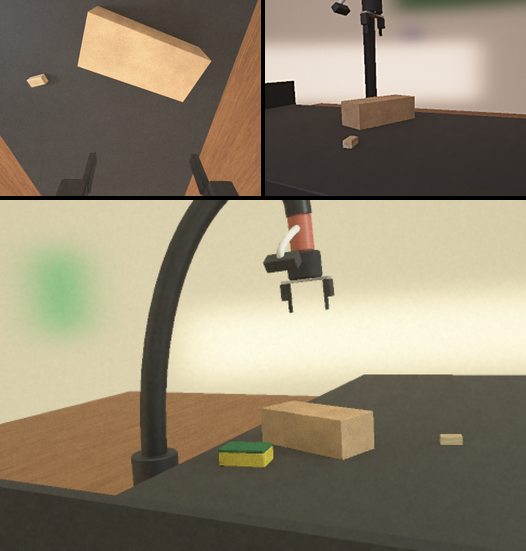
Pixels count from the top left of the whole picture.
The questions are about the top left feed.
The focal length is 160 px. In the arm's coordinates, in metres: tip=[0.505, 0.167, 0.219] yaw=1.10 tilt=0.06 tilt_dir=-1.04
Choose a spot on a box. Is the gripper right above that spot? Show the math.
Box: pixel (140, 54)
Where the gripper would land: (141, 58)
Error right in the picture ≈ -0.002 m
Error up in the picture ≈ 0.007 m
Picture right, in the arm's axes = (cos(yaw), sin(yaw)) = (cos(1.10), sin(1.10)) = (0.454, 0.891)
Picture up, in the arm's axes = (-sin(yaw), cos(yaw)) = (-0.891, 0.454)
Move = error right × picture right + error up × picture up = -0.002 × (0.454, 0.891) + 0.007 × (-0.891, 0.454) = (-0.007, 0.001) m
Goal = tip + move = (0.505, 0.167) + (-0.007, 0.001) = (0.498, 0.168) m
Length of the move = √((-0.007)² + 0.001²) = 0.007 m
Lined up (within 0.02 m)? 0.007 < 0.02, so yes
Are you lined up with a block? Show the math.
Block: pixel (37, 80)
Where the gripper would land: (141, 58)
Error right in the picture ≈ -0.243 m
Error up in the picture ≈ -0.084 m
Picture right, in the arm's axes = (cos(yaw), sin(yaw)) = (cos(1.10), sin(1.10)) = (0.454, 0.891)
Picture up, in the arm's axes = (-sin(yaw), cos(yaw)) = (-0.891, 0.454)
Move = error right × picture right + error up × picture up = -0.243 × (0.454, 0.891) + (-0.084) × (-0.891, 0.454) = (-0.035, -0.255) m
Goal = tip + move = (0.505, 0.167) + (-0.035, -0.255) = (0.470, -0.088) m
Length of the move = √((-0.035)² + (-0.255)²) = 0.257 m
Lined up (within 0.02 m)? 0.257 ≥ 0.02, so no
